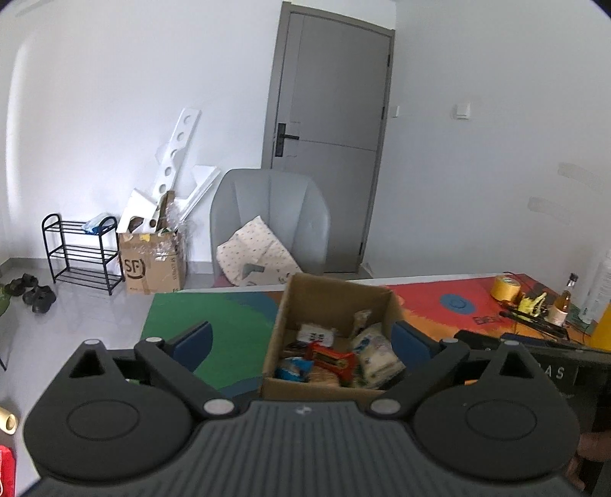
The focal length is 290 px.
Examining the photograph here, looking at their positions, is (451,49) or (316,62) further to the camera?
(316,62)

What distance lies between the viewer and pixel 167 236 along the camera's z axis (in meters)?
1.528

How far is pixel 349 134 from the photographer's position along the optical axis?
187.5 centimetres

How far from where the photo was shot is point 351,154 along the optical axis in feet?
6.357

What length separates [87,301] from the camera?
1455mm

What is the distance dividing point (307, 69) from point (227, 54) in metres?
0.546

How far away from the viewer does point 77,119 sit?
1.322 meters

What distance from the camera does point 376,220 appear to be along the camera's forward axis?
2.080 meters

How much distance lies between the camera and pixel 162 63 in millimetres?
1362

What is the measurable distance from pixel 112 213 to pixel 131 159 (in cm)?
40.4

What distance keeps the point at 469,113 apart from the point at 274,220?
1089 mm

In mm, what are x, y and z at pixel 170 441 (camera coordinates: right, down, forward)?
(-27, 38, 45)

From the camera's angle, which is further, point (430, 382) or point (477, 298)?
point (477, 298)

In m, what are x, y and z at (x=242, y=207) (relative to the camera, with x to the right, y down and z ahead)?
(-0.232, -0.191, 1.071)

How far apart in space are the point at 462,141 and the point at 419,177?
41.1cm

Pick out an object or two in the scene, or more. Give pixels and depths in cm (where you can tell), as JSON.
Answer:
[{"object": "SF carton", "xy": [152, 264], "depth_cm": 156.8}, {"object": "yellow tape roll", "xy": [506, 289], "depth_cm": 58.7}, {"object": "grey door", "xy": [332, 153], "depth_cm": 190.4}, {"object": "grey chair", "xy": [269, 221], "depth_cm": 112.8}, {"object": "open cardboard box", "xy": [282, 333]}, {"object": "black shoe rack", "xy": [80, 249], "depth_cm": 163.3}]

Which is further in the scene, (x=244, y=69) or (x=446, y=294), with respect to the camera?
(x=244, y=69)

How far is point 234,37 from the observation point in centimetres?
141.4
